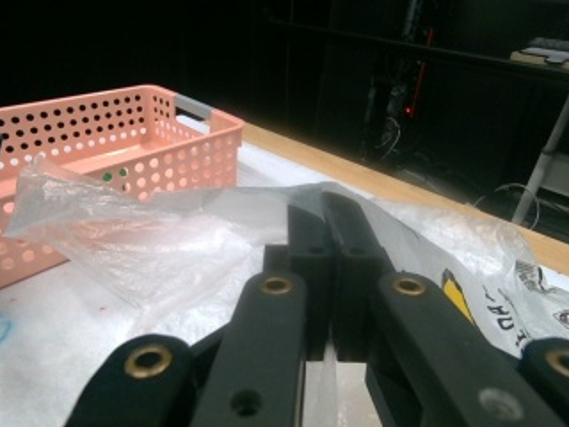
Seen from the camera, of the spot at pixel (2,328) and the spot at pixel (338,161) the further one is the spot at pixel (338,161).
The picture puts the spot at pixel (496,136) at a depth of 161.7 cm.
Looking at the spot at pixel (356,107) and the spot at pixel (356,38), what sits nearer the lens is the spot at pixel (356,38).
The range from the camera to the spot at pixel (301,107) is 158.9 cm.
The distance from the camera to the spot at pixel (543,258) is 39.4 cm.
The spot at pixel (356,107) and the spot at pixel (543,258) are 139.5 cm apart.
